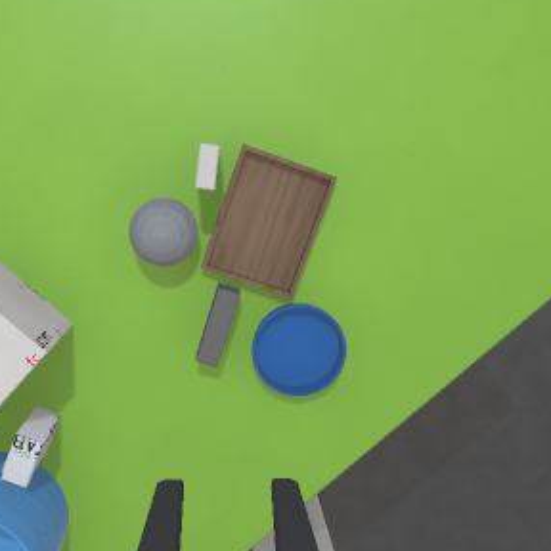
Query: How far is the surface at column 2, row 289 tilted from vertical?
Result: approx. 0°
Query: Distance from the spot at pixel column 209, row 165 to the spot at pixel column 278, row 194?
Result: approx. 6.8 centimeters
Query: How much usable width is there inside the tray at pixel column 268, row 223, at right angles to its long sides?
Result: approx. 5.7 centimeters
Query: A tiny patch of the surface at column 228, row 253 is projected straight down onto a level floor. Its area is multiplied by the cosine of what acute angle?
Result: approx. 0°
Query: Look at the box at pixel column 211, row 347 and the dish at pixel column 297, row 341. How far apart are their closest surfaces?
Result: approx. 1.8 centimeters
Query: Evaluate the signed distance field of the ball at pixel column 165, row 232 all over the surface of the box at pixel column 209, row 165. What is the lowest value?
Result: approx. 1.4 centimeters
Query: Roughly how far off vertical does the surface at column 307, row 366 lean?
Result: approx. 90°
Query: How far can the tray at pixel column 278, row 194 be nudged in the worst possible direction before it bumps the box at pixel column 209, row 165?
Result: approx. 0.8 centimeters
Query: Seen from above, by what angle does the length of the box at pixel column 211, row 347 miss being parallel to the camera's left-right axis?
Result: approx. 72°
